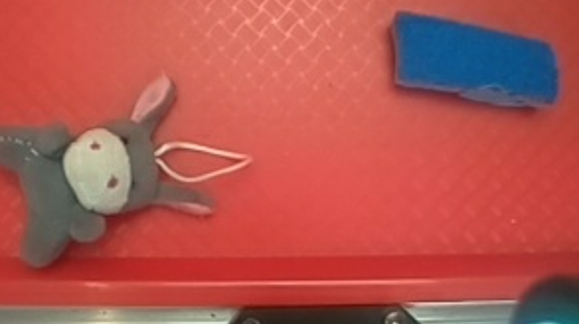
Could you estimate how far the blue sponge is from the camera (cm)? 27.2 cm
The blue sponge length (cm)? 7.0 cm
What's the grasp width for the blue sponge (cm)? 2.9 cm
